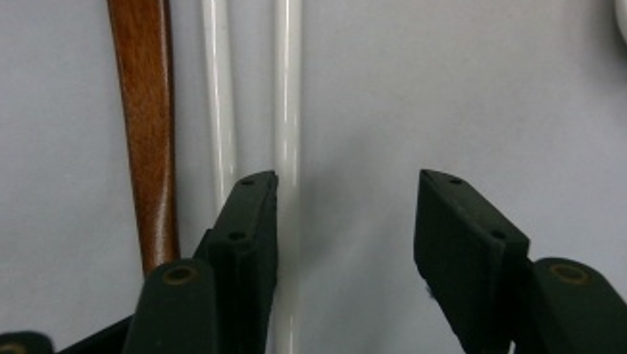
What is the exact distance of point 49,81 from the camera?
103 millimetres

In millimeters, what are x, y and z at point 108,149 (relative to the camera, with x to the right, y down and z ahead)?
(-53, -7, 107)

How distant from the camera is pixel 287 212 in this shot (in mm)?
118

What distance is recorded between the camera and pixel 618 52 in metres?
0.147

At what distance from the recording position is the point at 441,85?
0.427ft

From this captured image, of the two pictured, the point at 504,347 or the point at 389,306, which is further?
the point at 389,306

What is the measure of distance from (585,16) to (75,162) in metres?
0.168

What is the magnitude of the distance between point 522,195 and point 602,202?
1.34 inches

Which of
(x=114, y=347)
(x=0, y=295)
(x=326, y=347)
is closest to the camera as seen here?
(x=114, y=347)

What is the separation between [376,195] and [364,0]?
0.191ft

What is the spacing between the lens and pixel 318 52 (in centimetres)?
12.1

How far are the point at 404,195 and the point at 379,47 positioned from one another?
0.045 meters

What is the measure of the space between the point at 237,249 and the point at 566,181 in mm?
124

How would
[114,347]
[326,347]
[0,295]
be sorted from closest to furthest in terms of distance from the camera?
[114,347]
[0,295]
[326,347]

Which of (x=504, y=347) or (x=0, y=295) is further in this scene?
(x=0, y=295)

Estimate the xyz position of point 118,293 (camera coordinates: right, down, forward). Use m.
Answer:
(-0.050, 0.030, 0.107)

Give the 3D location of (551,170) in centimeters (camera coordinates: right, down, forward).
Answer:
(8.0, -0.2, 14.0)

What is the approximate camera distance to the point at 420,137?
128 millimetres

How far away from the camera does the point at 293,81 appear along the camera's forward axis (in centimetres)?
11.8

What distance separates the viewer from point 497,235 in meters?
0.072

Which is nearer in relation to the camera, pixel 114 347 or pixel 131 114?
pixel 114 347

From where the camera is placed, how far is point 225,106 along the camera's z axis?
0.112 m

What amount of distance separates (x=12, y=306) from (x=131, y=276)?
28mm
